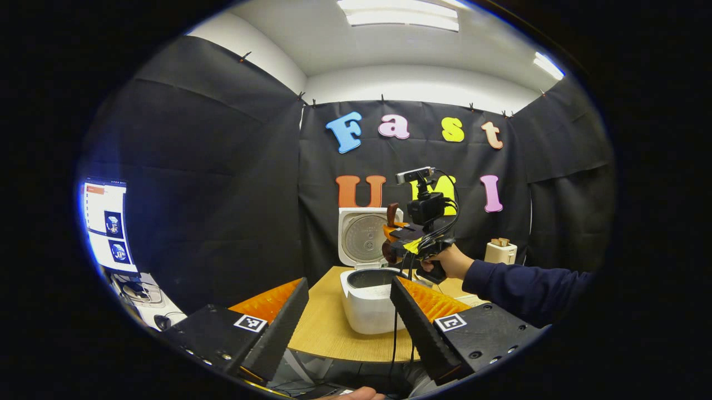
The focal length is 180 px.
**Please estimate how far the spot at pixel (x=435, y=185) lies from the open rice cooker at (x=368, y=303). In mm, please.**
999mm

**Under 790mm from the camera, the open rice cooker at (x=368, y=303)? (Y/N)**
Y

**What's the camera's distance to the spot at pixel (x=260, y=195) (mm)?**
866mm

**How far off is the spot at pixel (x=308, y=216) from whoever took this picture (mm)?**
1151mm

